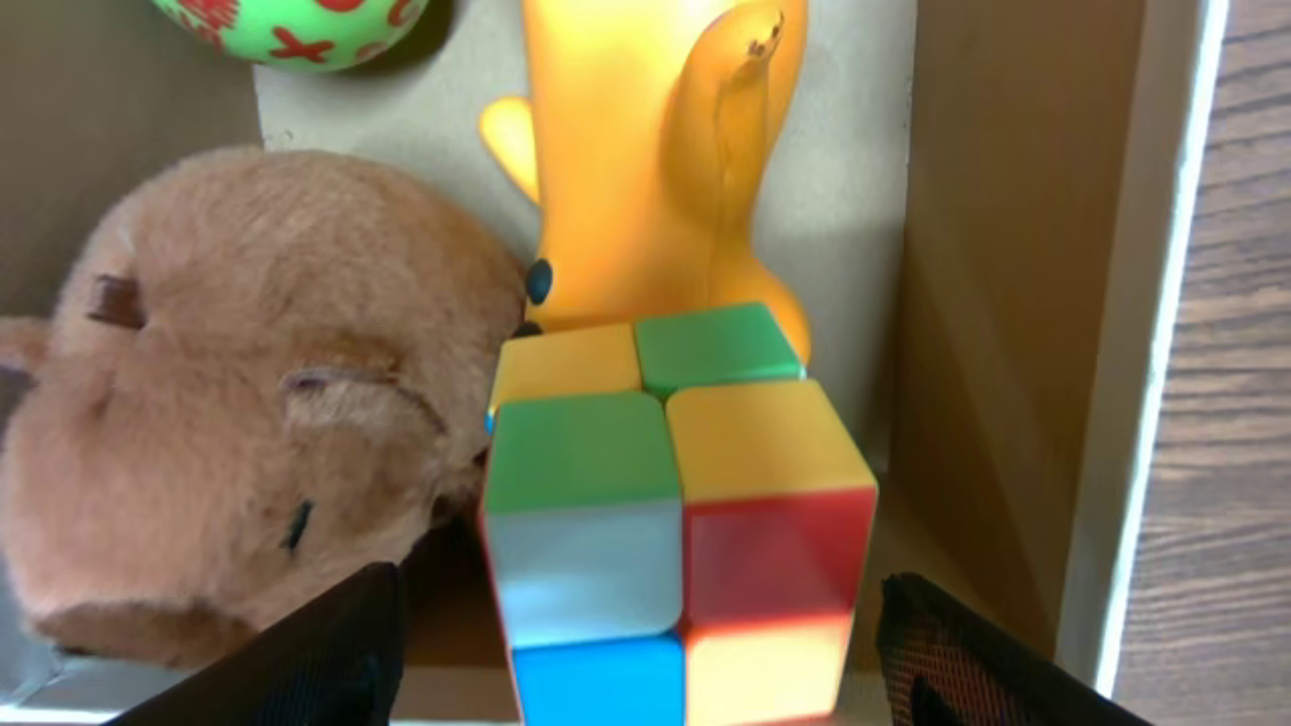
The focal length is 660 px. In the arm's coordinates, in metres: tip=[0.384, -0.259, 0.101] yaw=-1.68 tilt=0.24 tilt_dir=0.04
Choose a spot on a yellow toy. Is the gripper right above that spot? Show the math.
Yellow toy: at (634, 148)
Going straight down, the gripper lands at: (641, 596)
Gap right in the image ≈ -0.004 m
Gap up in the image ≈ 0.067 m
Image right, in the arm's axes = (cos(yaw), sin(yaw)) = (cos(-1.68), sin(-1.68)) = (-0.109, -0.994)
Image up, in the arm's axes = (-sin(yaw), cos(yaw)) = (0.994, -0.109)
Move = gap right × image right + gap up × image up = -0.004 × (-0.109, -0.994) + 0.067 × (0.994, -0.109) = (0.067, -0.003) m
Goal = tip + move = (0.384, -0.259) + (0.067, -0.003) = (0.451, -0.262) m
Distance to move = √(0.067² + (-0.003)²) = 0.067 m
Lined up (within 0.02 m)? 0.067 ≥ 0.02, so no
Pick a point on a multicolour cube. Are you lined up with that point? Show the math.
Multicolour cube: at (682, 493)
Going straight down, the gripper lands at: (641, 596)
Gap right in the image ≈ 0.006 m
Gap up in the image ≈ 0.022 m
Image right, in the arm's axes = (cos(yaw), sin(yaw)) = (cos(-1.68), sin(-1.68)) = (-0.109, -0.994)
Image up, in the arm's axes = (-sin(yaw), cos(yaw)) = (0.994, -0.109)
Move = gap right × image right + gap up × image up = 0.006 × (-0.109, -0.994) + 0.022 × (0.994, -0.109) = (0.021, -0.008) m
Goal = tip + move = (0.384, -0.259) + (0.021, -0.008) = (0.405, -0.267) m
Distance to move = √(0.021² + (-0.008)²) = 0.022 m
Lined up (within 0.02 m)? 0.022 ≥ 0.02, so no
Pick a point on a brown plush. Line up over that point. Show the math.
Brown plush: at (245, 436)
Going straight down, the gripper lands at: (641, 596)
Gap right in the image ≈ -0.061 m
Gap up in the image ≈ 0.022 m
Image right, in the arm's axes = (cos(yaw), sin(yaw)) = (cos(-1.68), sin(-1.68)) = (-0.109, -0.994)
Image up, in the arm's axes = (-sin(yaw), cos(yaw)) = (0.994, -0.109)
Move = gap right × image right + gap up × image up = -0.061 × (-0.109, -0.994) + 0.022 × (0.994, -0.109) = (0.029, 0.058) m
Goal = tip + move = (0.384, -0.259) + (0.029, 0.058) = (0.413, -0.201) m
Distance to move = √(0.029² + 0.058²) = 0.065 m
Lined up already (within 0.02 m)? 0.065 ≥ 0.02, so no
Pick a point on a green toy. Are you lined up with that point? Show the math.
Green toy: at (315, 37)
Going straight down, the gripper lands at: (641, 596)
Gap right in the image ≈ -0.071 m
Gap up in the image ≈ 0.091 m
Image right, in the arm's axes = (cos(yaw), sin(yaw)) = (cos(-1.68), sin(-1.68)) = (-0.109, -0.994)
Image up, in the arm's axes = (-sin(yaw), cos(yaw)) = (0.994, -0.109)
Move = gap right × image right + gap up × image up = -0.071 × (-0.109, -0.994) + 0.091 × (0.994, -0.109) = (0.098, 0.061) m
Goal = tip + move = (0.384, -0.259) + (0.098, 0.061) = (0.482, -0.198) m
Distance to move = √(0.098² + 0.061²) = 0.115 m
Lined up (within 0.02 m)? 0.115 ≥ 0.02, so no
